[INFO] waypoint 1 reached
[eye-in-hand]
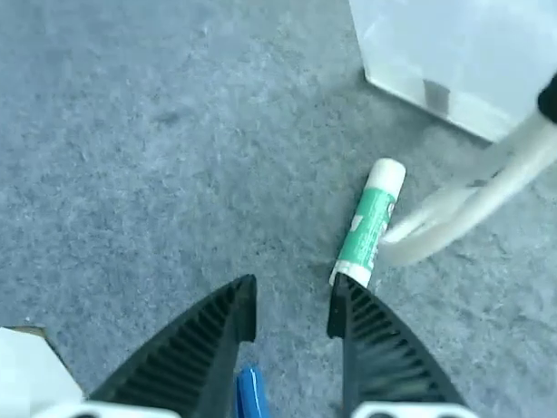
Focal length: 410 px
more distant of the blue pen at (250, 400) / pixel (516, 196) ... pixel (516, 196)
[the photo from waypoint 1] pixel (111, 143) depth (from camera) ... 26.9 centimeters
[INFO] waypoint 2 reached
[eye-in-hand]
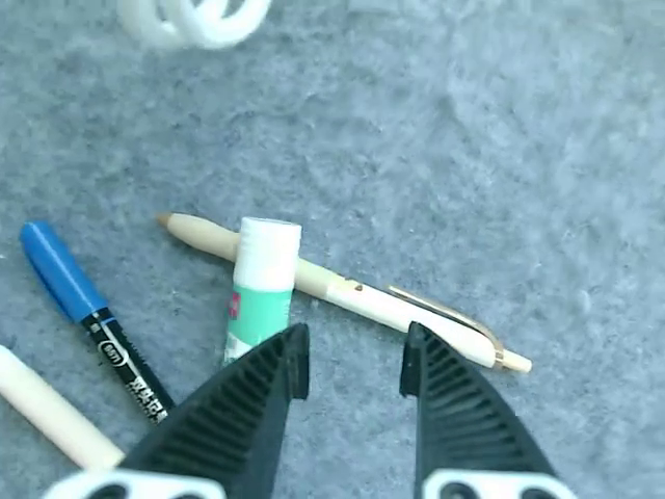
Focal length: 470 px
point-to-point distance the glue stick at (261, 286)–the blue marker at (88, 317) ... 6.2 centimeters
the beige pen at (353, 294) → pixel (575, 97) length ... 11.3 centimeters
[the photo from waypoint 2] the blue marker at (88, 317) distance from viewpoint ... 16.3 centimeters
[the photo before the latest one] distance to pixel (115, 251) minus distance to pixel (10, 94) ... -5.1 centimeters
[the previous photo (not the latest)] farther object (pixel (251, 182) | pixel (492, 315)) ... pixel (251, 182)
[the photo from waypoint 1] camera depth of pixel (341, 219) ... 24.1 centimeters
